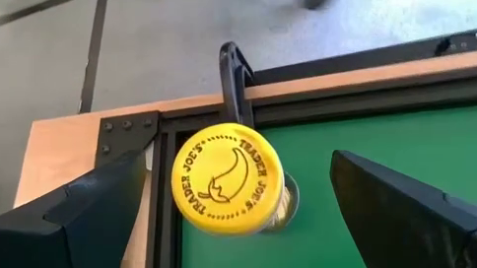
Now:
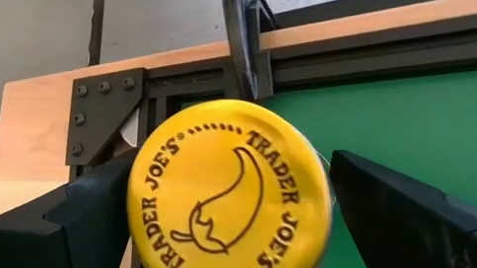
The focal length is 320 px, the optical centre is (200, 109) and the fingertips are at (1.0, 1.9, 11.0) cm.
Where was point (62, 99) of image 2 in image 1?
[87, 134]
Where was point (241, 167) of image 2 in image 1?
[236, 158]
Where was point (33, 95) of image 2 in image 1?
[59, 131]
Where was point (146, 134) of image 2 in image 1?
[160, 159]
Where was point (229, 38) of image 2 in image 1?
[223, 91]
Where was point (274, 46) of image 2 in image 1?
[255, 97]
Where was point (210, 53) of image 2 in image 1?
[209, 101]
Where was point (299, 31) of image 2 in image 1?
[273, 86]
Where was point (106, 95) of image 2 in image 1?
[128, 130]
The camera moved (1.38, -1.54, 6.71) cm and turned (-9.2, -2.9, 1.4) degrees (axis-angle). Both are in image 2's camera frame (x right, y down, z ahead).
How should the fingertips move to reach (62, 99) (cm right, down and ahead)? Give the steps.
Same point in image 1: (87, 134)
Lens distortion: small
Without the rotation = (87, 134) rotated by (9.2, 2.9, -1.4) degrees = (105, 85)
Disparity in x = 105 − 62 = 43 px
Pixels from centre = 105 − 200 = -95 px
Depth = (focal length × move right − pixels from centre × move ahead) / disparity = (320 × 1.38 − (-95) × 6.71) / 43 = (441.6 − (-637.45)) / 43 = 1079.05 / 43 = 25.1 cm
Right of the camera = (x − centre x) × depth / focal length = (62 − 200) × 25.1 / 320 = -10.8 cm
Down from the camera = (y − centre y) × depth / focal length = (99 − 109) × 25.1 / 320 = -0.8 cm
From the fingertips = (right, down, depth) − fingertips = (-10.8, -0.8, 25.1) − (1.0, 1.9, 11.0) = (-11.8, -2.7, 14.1) cm
If I closed now, would that point be between the fingertips? no
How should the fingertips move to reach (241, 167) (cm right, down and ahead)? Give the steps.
Same point in image 1: (236, 158)
Lens distortion: small
Without the rotation = (236, 158) rotated by (9.2, 2.9, -1.4) degrees = (253, 105)
Disparity in y = 105 − 167 = -62 px
Pixels from centre = 105 − 109 = -4 px
Depth = (focal length × move down − pixels from centre × move ahead) / disparity = (320 × (-1.54) − (-4) × 6.71) / (-62) = (-492.8 − (-26.84)) / (-62) = -465.96 / (-62) = 7.5 cm
Right of the camera = (x − centre x) × depth / focal length = (241 − 200) × 7.5 / 320 = 1.0 cm
Down from the camera = (y − centre y) × depth / focal length = (167 − 109) × 7.5 / 320 = 1.4 cm
From the fingertips = (right, down, depth) − fingertips = (1.0, 1.4, 7.5) − (1.0, 1.9, 11.0) = (0.0, -0.5, -3.5) cm
If I closed now, would that point be between the fingertips? maybe
